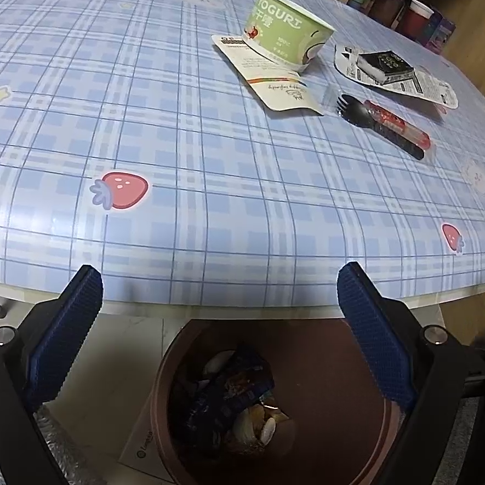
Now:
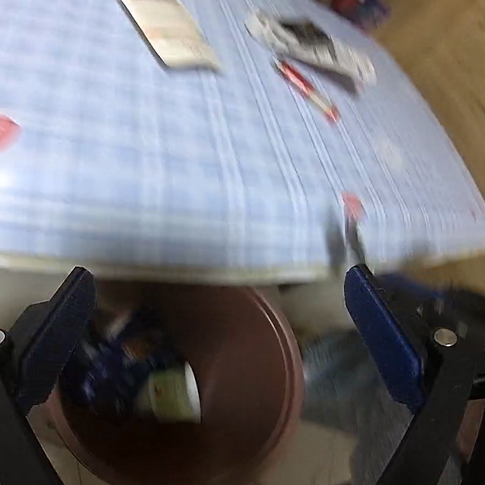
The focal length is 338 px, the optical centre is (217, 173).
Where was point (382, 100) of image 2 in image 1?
[463, 123]
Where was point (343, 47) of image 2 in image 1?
[423, 73]
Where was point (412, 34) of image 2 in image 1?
[479, 48]
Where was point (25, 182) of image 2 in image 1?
[164, 238]
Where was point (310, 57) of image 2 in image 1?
[395, 86]
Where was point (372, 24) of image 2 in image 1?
[441, 43]
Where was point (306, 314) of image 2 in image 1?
hidden
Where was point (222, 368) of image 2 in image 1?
[318, 398]
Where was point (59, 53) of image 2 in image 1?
[172, 107]
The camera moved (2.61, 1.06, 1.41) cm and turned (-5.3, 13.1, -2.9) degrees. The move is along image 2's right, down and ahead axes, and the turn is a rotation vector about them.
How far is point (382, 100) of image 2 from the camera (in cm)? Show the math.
Match in image 1: (463, 123)
Lens distortion: too large to triangulate
Depth ≈ 47.3 cm
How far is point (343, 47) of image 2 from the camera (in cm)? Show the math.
Match in image 1: (423, 73)
Lens distortion: too large to triangulate
Depth ≈ 40.0 cm
